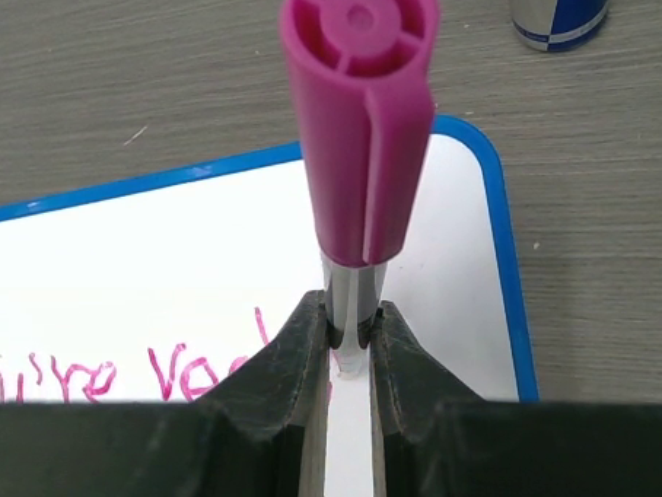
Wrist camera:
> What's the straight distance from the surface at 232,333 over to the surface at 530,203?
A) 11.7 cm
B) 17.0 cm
B
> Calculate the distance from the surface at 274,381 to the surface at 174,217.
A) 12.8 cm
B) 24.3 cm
A
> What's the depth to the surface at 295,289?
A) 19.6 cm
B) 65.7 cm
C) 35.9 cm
A
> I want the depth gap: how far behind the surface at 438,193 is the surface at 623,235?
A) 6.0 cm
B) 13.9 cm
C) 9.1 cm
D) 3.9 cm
C
